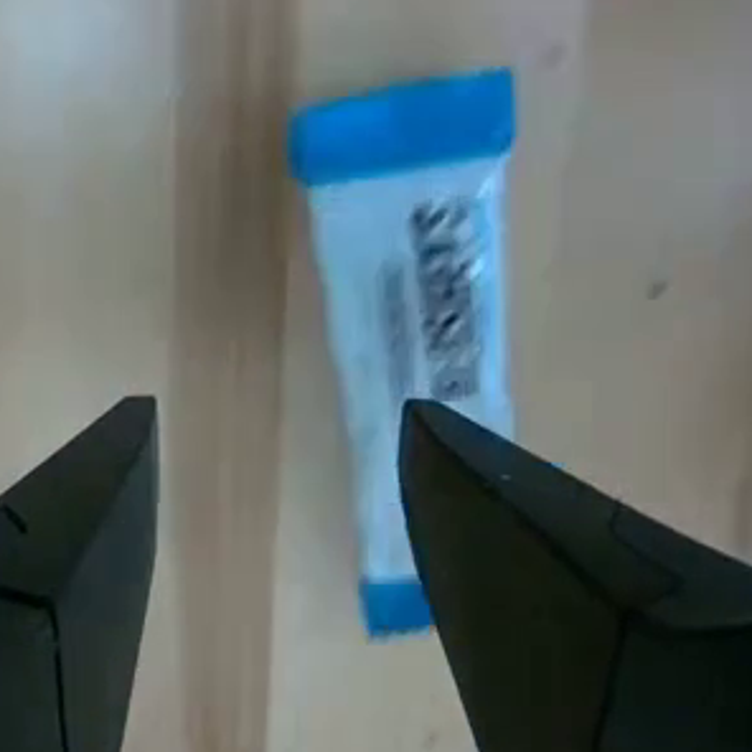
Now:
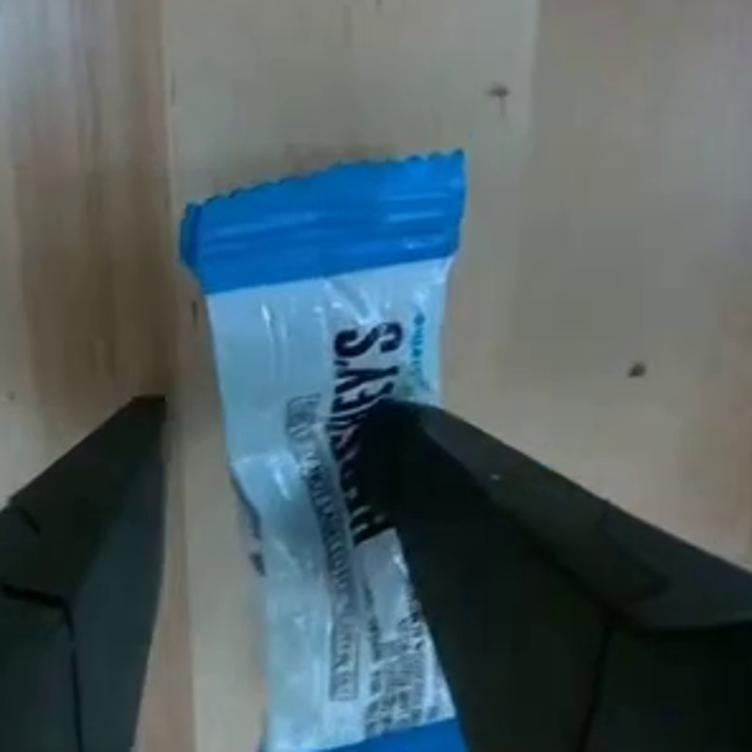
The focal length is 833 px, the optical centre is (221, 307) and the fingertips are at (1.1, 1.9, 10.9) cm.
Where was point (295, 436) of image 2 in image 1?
[380, 300]
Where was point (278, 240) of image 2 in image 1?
[366, 143]
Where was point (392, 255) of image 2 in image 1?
[458, 152]
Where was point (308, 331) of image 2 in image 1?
[391, 219]
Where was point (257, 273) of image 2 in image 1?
[350, 169]
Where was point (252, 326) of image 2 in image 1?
[346, 216]
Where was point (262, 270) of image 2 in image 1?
[354, 167]
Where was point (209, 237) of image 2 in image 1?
[311, 142]
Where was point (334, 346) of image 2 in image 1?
[411, 226]
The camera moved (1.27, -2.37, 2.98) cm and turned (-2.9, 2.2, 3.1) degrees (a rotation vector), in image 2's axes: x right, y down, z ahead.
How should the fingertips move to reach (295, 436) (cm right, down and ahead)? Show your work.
Same point in image 1: (380, 300)
Lens distortion: small
Without the rotation = (380, 300) rotated by (2.9, -2.2, -3.1) degrees = (346, 250)
Disparity in y = 250 - 436 = -186 px
Pixels from centre = 250 - 307 = -57 px
Depth = (focal length * move down - pixels from centre * move ahead) / disparity = (833 * (-2.37) - (-57) * 2.98) / (-186) = (-1974.21 - (-169.86)) / (-186) = -1804.35 / (-186) = 9.7 cm
Right of the camera = (x - centre x) * depth / focal length = (295 - 221) * 9.7 / 833 = 0.9 cm
Down from the camera = (y - centre y) * depth / focal length = (436 - 307) * 9.7 / 833 = 1.5 cm
Offset = (right, down, depth) - fingertips = (0.9, 1.5, 9.7) - (1.1, 1.9, 10.9) = (-0.2, -0.4, -1.2) cm
Between the fingers? yes
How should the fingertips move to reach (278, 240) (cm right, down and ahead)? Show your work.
Same point in image 1: (366, 143)
Lens distortion: small
Without the rotation = (366, 143) rotated by (2.9, -2.2, -3.1) degrees = (324, 93)
Disparity in y = 93 - 240 = -147 px
Pixels from centre = 93 - 307 = -214 px
Depth = (focal length * move down - pixels from centre * move ahead) / disparity = (833 * (-2.37) - (-214) * 2.98) / (-147) = (-1974.21 - (-637.72)) / (-147) = -1336.49 / (-147) = 9.1 cm
Right of the camera = (x - centre x) * depth / focal length = (278 - 221) * 9.1 / 833 = 0.6 cm
Down from the camera = (y - centre y) * depth / focal length = (240 - 307) * 9.1 / 833 = -0.7 cm
Offset = (right, down, depth) - fingertips = (0.6, -0.7, 9.1) - (1.1, 1.9, 10.9) = (-0.5, -2.6, -1.8) cm
Between the fingers? no
